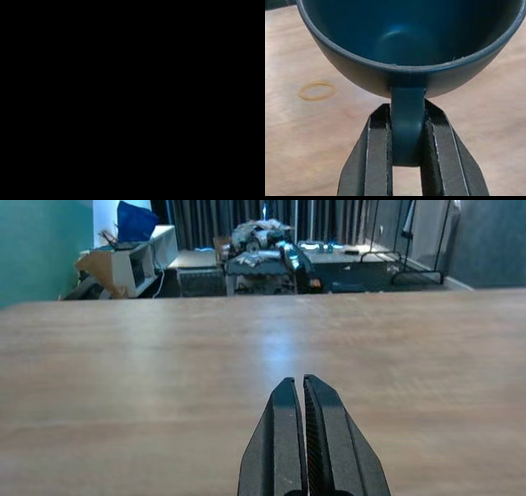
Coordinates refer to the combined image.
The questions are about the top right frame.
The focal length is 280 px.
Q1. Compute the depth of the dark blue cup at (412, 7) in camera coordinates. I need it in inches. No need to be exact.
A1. 6 inches

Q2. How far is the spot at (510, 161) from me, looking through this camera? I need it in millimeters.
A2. 216 millimeters

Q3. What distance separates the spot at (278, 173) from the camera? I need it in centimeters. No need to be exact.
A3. 23 centimeters

